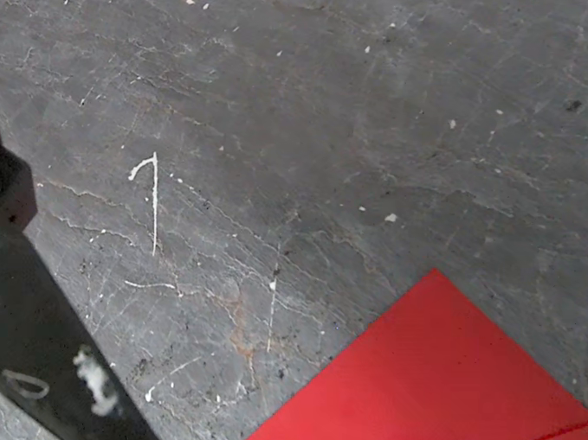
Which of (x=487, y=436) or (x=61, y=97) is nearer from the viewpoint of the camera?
(x=487, y=436)

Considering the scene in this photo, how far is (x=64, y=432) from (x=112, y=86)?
35.6 centimetres

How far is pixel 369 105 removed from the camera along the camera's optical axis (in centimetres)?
39.8

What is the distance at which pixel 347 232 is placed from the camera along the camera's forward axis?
368 millimetres

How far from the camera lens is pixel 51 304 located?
0.09 m

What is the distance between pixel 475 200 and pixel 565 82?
92mm

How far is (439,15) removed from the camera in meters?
0.42

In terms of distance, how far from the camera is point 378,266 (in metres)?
0.36

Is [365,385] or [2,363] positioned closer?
[2,363]

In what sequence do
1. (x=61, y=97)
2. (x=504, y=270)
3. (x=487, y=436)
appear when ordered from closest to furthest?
(x=487, y=436), (x=504, y=270), (x=61, y=97)

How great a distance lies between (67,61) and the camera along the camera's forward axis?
0.42 metres

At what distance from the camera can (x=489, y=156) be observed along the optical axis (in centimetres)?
38.2

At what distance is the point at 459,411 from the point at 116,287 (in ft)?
0.65

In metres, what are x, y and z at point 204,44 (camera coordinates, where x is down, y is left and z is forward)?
(-0.123, 0.069, 0.423)

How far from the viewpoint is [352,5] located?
428 millimetres

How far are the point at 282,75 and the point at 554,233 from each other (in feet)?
0.59

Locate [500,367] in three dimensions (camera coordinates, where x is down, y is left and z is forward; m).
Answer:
(0.068, -0.096, 0.339)

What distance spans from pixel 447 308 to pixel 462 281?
0.02 meters

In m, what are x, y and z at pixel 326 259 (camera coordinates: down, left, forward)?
(0.021, -0.013, 0.361)

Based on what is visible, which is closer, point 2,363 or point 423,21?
point 2,363

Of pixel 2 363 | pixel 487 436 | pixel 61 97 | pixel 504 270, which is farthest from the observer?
pixel 61 97

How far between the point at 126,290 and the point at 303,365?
11.3 centimetres

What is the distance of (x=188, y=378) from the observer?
0.34 meters
